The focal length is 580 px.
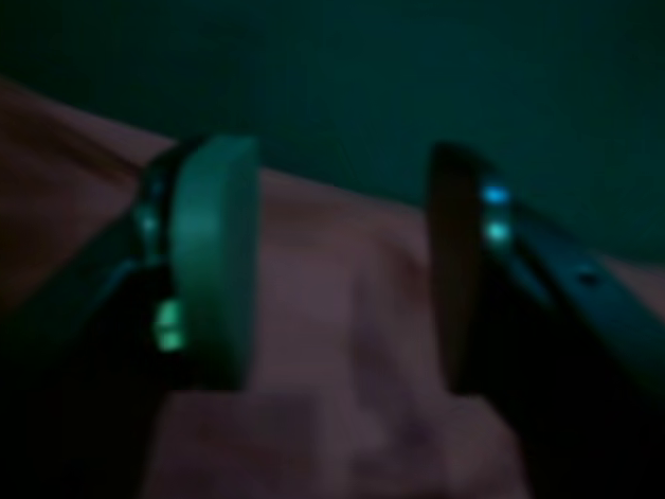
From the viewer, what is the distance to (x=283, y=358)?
0.214m

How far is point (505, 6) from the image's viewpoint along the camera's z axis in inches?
9.12

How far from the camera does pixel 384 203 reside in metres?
0.227

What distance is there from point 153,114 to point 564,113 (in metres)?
0.164

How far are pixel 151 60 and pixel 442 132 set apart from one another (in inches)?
4.74

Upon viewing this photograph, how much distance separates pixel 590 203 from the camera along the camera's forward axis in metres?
0.225

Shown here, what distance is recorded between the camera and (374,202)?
22.7 cm

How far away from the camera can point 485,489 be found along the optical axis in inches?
8.34

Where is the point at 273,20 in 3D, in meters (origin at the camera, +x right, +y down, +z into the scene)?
(-0.024, -0.093, 0.234)

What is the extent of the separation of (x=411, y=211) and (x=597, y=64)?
9.6 cm

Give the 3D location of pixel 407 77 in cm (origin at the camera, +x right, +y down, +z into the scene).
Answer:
(3.0, -6.9, 23.1)

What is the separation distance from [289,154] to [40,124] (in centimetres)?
10.0

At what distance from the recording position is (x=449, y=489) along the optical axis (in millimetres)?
211

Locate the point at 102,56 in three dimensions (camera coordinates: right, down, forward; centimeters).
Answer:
(-9.3, -7.8, 23.3)

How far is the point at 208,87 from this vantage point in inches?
9.12

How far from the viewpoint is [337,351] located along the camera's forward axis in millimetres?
215
